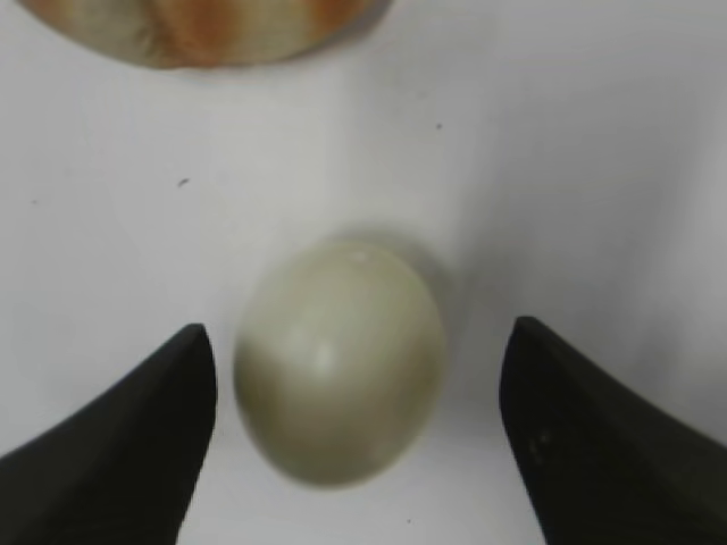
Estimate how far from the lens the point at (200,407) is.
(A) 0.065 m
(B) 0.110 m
(B)
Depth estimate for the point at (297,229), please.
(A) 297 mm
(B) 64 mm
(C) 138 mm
(C)
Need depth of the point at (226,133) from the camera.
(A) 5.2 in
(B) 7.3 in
(A)
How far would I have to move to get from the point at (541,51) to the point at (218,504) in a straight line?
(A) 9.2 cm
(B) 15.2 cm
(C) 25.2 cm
(B)
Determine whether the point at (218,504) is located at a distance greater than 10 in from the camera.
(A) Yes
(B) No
(B)
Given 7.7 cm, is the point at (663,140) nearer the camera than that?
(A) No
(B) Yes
(A)
